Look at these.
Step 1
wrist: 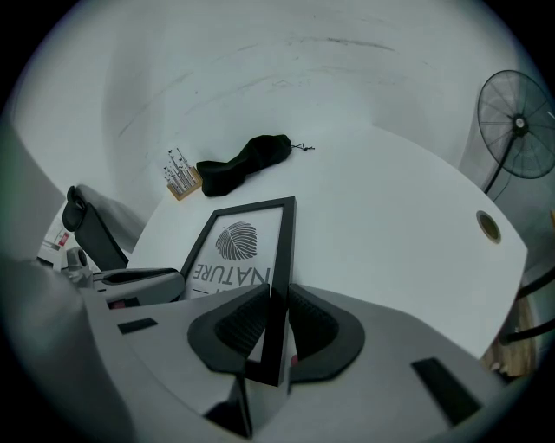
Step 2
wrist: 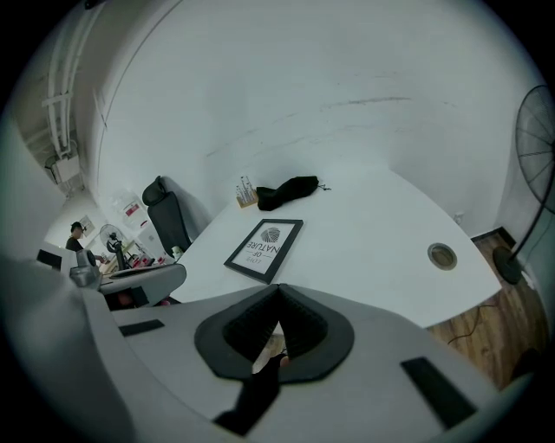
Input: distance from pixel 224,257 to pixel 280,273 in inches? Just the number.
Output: 8.2
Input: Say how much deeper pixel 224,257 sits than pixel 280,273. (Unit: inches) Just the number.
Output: 4.5
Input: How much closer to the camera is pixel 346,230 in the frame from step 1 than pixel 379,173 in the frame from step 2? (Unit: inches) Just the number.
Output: 12.7
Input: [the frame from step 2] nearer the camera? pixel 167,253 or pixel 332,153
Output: pixel 332,153
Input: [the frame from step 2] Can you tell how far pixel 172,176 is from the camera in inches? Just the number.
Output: 30.4
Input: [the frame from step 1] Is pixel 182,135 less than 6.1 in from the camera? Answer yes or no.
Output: no
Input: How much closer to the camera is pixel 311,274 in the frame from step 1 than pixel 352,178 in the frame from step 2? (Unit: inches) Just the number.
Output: 14.9
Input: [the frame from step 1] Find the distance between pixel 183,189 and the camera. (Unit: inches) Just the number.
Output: 13.9
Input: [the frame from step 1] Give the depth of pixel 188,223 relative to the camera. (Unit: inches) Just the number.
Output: 10.3
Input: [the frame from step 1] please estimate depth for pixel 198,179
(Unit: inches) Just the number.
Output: 14.1
